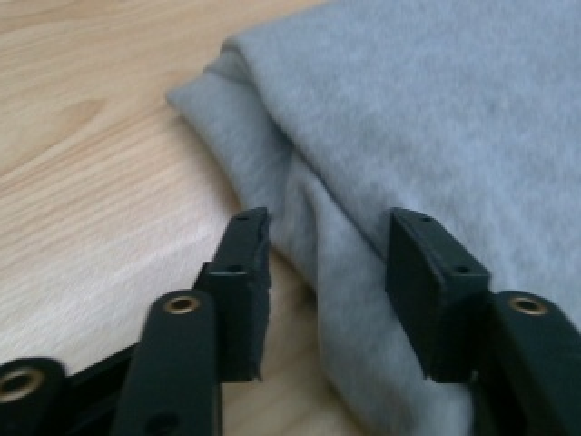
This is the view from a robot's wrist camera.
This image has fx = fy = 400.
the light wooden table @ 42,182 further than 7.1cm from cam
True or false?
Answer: true
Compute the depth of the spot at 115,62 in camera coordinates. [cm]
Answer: Somewhere near 16.6cm.
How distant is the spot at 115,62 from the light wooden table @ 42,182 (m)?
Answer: Around 0.062m.
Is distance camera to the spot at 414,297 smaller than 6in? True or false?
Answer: true
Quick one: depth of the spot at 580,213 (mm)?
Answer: Around 112mm.
